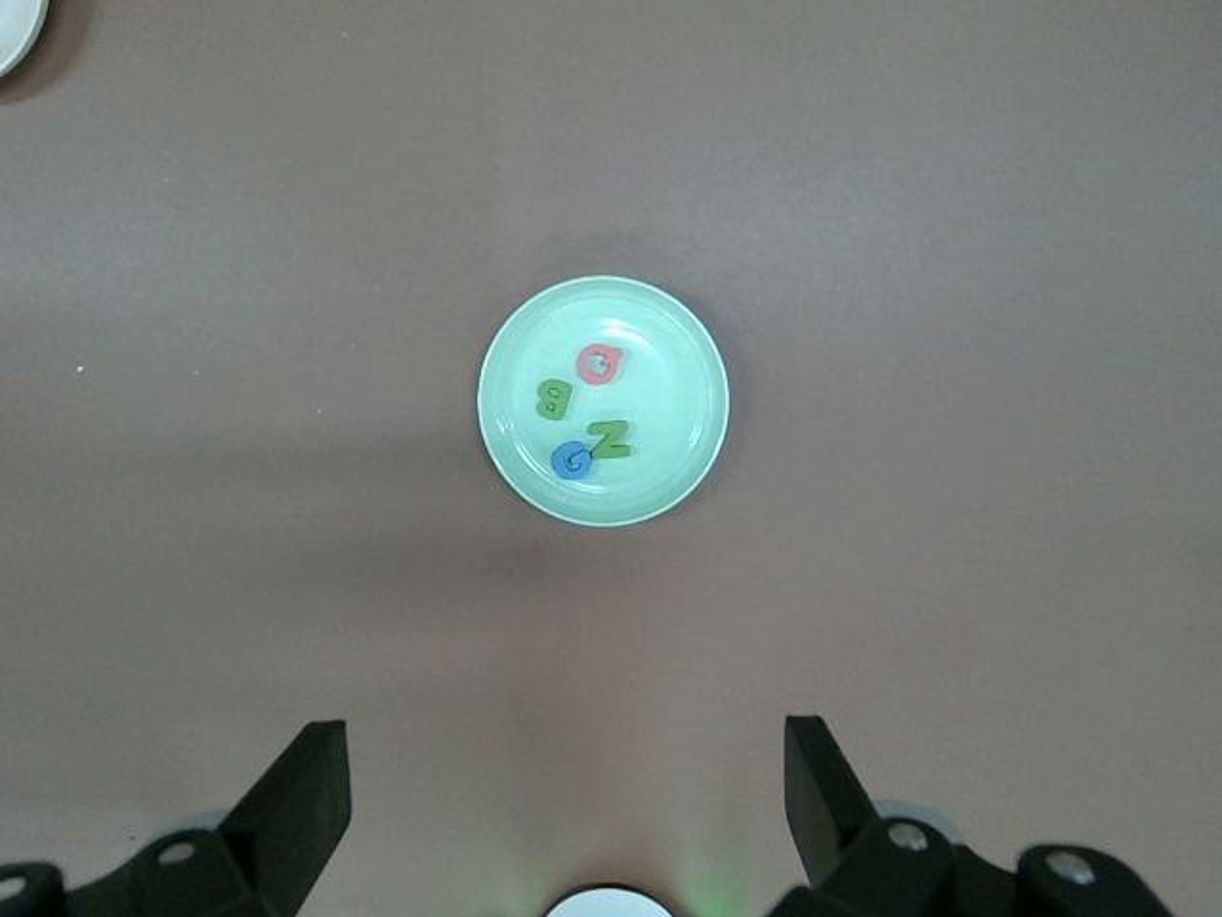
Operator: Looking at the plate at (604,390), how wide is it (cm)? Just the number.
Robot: 19.8
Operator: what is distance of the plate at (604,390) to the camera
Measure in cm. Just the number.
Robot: 60.3
